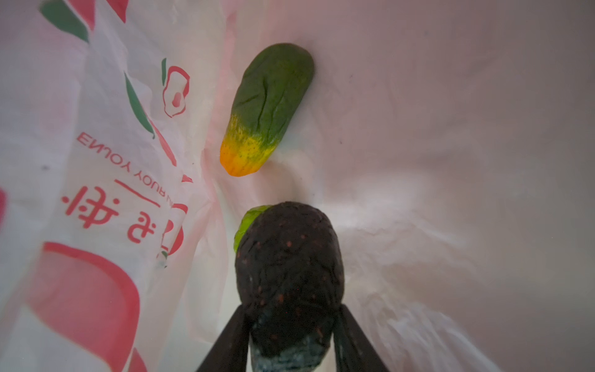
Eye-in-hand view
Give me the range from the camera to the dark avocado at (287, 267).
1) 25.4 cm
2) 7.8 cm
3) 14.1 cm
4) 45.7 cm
2
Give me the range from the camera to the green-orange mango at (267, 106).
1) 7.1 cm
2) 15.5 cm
2
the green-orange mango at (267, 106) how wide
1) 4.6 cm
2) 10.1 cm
1
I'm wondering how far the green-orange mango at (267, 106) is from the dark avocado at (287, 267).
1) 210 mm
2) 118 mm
2
